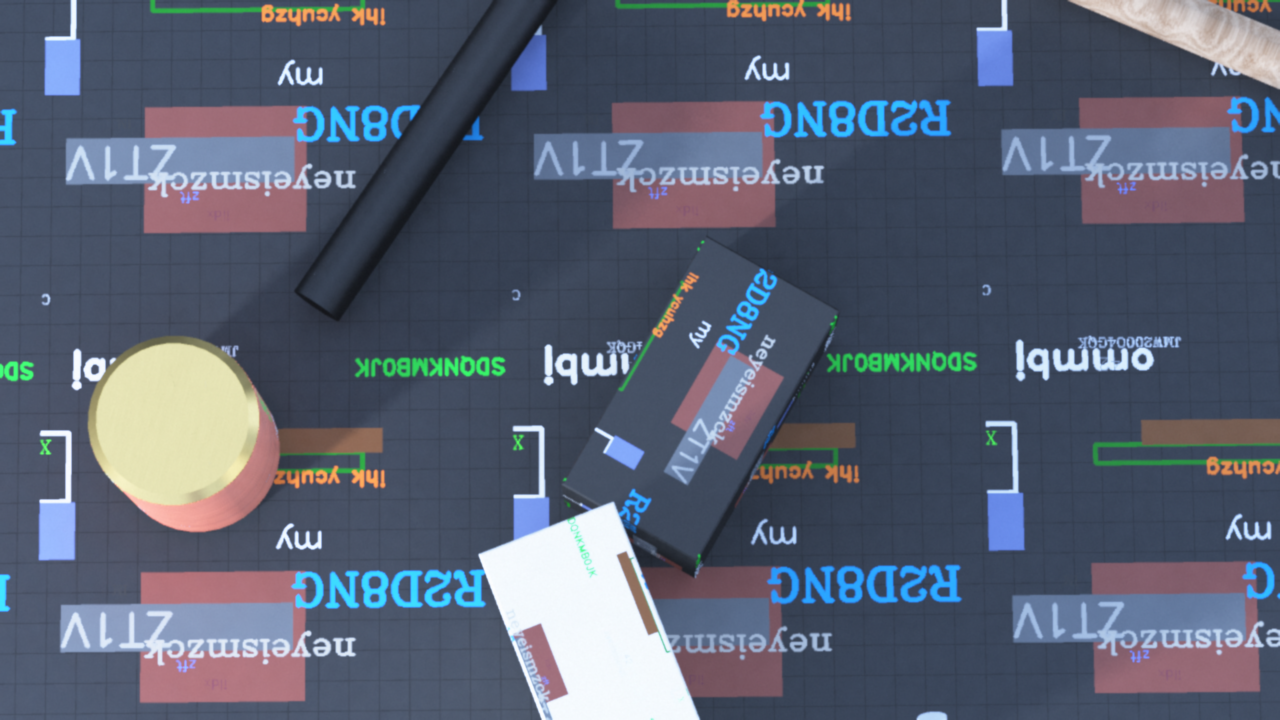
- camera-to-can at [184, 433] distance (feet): 5.8
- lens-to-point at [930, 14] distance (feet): 6.3
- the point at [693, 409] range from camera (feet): 6.0
